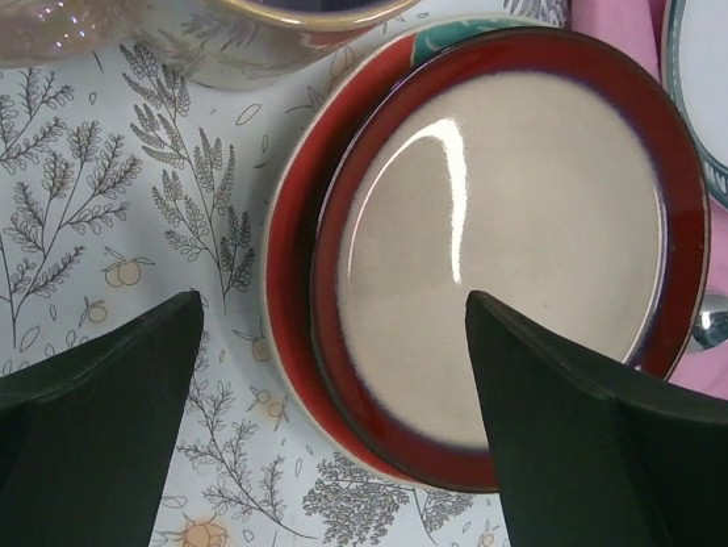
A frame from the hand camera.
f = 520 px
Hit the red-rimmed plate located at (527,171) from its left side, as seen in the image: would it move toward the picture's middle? no
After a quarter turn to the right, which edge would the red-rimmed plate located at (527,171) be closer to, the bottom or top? bottom
